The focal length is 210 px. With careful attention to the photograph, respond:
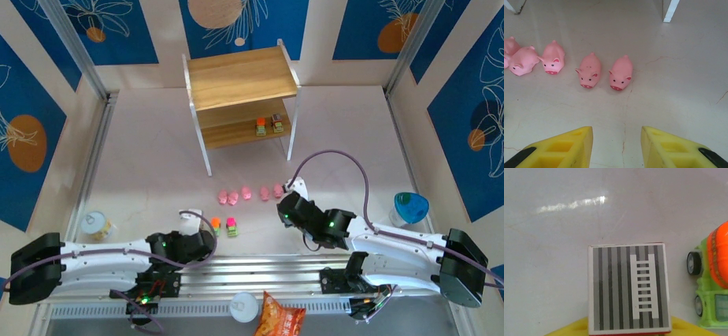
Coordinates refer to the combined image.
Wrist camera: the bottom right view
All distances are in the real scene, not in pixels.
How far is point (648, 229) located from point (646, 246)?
52 millimetres

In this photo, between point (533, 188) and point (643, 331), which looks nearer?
point (643, 331)

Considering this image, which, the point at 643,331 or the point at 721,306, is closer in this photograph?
the point at 643,331

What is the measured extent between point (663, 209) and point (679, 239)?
0.068 feet

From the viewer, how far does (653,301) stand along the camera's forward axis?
0.07 metres

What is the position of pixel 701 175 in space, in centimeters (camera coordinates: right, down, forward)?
(5.6, -5.0, 13.0)

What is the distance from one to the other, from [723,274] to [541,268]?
0.307 feet

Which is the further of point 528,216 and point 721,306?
point 528,216

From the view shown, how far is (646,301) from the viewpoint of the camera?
0.07 m

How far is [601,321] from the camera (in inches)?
2.58

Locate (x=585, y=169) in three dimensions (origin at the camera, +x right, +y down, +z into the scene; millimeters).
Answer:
(-19, -54, 133)

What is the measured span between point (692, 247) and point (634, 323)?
0.07 meters

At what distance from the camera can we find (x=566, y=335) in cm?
7.4

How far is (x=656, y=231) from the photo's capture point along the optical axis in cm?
12.1

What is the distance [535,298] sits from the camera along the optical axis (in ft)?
0.37

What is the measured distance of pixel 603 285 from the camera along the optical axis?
6.8cm

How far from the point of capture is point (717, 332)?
0.10 m
